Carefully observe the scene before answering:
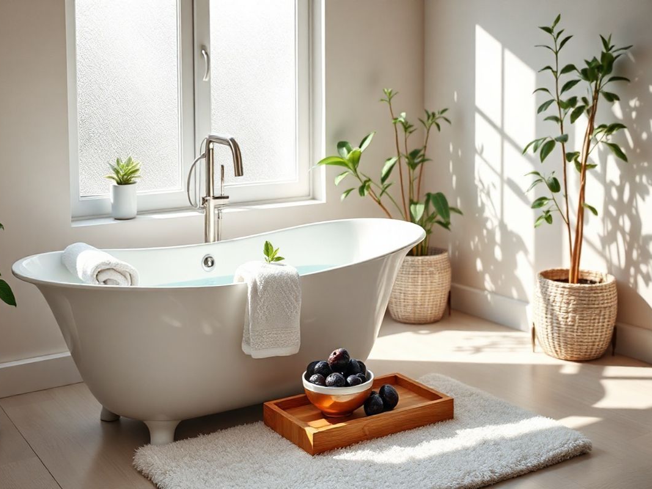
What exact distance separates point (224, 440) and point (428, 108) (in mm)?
2437

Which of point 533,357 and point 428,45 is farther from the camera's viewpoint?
point 428,45

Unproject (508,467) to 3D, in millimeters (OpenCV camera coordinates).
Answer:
(575, 703, 2610)

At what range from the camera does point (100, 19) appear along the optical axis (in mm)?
3589

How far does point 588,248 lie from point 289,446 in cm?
185

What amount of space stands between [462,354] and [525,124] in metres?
1.16

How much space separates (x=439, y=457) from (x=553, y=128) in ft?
6.10

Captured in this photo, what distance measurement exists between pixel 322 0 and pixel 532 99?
1141 mm

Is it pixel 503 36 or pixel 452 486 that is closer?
pixel 452 486

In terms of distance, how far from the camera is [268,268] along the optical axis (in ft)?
9.04

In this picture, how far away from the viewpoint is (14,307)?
10.9ft

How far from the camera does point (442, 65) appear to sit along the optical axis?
445cm

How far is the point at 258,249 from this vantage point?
11.7 feet

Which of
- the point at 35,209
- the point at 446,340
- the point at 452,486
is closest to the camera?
the point at 452,486

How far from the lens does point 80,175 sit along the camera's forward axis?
3.62m

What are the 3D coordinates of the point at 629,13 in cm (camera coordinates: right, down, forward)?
(128, -98, 350)

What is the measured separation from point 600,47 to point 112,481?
2.68 metres

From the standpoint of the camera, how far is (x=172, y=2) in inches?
148

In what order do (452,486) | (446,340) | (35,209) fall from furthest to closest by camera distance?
(446,340), (35,209), (452,486)

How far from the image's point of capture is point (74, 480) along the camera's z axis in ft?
8.53

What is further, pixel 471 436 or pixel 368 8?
pixel 368 8

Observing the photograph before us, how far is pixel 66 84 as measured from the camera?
132 inches

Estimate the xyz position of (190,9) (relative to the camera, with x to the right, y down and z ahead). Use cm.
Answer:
(-62, -108, 378)
